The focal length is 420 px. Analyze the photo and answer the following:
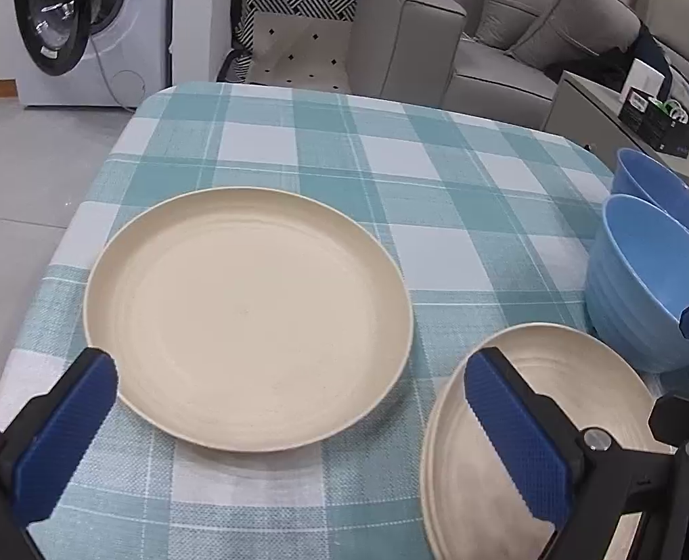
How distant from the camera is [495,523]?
0.623 feet

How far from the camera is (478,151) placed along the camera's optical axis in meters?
0.483

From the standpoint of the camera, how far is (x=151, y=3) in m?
0.939

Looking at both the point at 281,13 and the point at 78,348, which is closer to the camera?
the point at 78,348

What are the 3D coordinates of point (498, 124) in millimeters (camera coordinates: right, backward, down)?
(236, -559, -222)

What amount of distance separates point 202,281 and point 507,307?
228 millimetres

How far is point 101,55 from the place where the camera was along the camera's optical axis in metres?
1.018

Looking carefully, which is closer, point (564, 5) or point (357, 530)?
point (357, 530)

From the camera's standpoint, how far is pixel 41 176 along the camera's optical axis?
92.5cm

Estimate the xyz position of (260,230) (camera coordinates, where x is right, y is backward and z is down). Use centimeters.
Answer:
(-6.1, -29.6, -3.6)

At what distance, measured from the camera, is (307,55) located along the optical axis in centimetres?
163.5

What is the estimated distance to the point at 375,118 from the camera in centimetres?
48.2

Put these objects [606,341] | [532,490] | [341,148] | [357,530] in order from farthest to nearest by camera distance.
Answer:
[341,148] > [606,341] > [357,530] > [532,490]

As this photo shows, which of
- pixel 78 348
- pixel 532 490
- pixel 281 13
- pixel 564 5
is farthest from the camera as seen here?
pixel 281 13

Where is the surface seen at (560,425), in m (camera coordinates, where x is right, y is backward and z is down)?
(0.049, -0.080, 0.033)

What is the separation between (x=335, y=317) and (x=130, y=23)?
4.065ft

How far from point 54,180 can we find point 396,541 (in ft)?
3.881

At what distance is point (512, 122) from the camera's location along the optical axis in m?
1.108

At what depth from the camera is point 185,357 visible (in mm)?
224

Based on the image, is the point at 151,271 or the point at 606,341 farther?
the point at 606,341

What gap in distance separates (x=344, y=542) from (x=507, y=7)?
166.3 centimetres

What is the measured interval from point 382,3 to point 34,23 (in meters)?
1.107

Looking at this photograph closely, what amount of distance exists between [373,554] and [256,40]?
184.3cm
